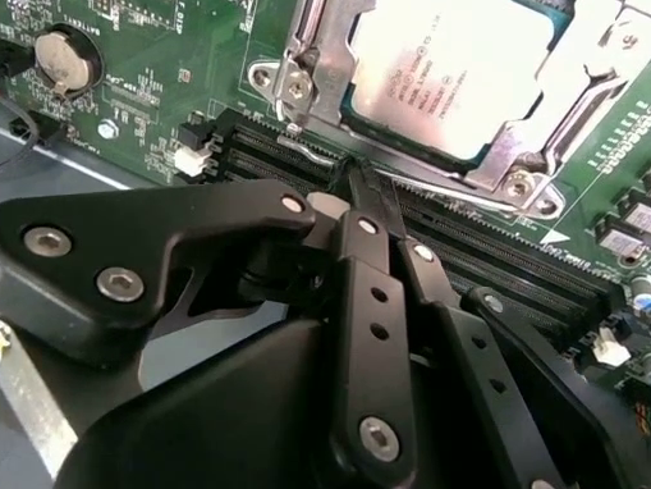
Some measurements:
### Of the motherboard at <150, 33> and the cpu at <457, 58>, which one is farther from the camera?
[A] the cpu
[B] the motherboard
B

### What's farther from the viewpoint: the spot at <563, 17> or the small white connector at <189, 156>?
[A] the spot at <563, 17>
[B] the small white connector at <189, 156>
B

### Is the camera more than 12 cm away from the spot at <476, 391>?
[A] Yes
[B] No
B

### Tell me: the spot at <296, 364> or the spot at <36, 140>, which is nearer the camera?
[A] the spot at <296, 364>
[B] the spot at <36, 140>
A

